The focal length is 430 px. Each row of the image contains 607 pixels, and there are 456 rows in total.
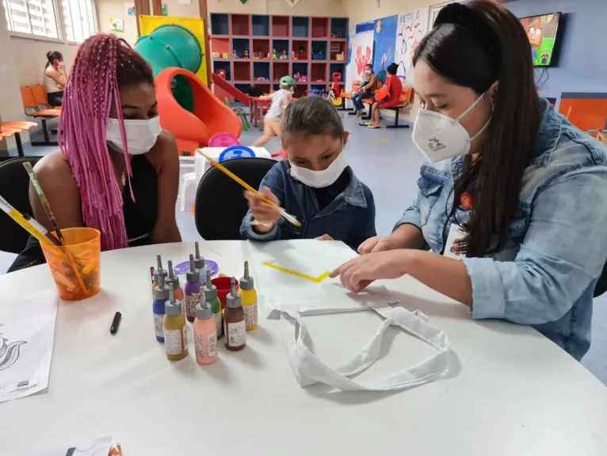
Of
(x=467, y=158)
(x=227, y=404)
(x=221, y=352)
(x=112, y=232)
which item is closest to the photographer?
(x=227, y=404)

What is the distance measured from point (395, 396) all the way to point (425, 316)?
0.71 ft

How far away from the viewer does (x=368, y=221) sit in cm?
141

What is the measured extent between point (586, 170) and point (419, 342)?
1.41 feet

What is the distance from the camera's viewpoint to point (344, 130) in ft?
4.63

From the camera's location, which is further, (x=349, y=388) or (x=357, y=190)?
(x=357, y=190)

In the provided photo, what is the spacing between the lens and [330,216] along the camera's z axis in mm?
1369

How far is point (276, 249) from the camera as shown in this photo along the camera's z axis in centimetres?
111

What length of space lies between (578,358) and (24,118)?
6.07 m

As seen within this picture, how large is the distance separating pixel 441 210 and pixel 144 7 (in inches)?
171

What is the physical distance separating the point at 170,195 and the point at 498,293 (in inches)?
40.2

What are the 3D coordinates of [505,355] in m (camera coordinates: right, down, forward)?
(0.33, 0.21, 0.69)

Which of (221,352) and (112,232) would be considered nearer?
(221,352)

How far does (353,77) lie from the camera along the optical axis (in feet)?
33.4

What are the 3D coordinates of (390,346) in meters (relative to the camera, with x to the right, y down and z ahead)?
(0.15, 0.20, 0.73)

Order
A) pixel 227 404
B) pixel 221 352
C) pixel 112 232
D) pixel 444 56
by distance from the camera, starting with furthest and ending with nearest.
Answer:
pixel 112 232 → pixel 444 56 → pixel 221 352 → pixel 227 404

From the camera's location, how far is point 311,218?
139cm

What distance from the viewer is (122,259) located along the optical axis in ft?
3.32

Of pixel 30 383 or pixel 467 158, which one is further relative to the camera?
pixel 467 158

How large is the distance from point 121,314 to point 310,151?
718 millimetres

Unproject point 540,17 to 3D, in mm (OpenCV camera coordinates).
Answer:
(2318, -2058, 4199)

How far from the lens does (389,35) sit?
7.88 m

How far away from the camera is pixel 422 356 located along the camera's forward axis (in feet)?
2.29
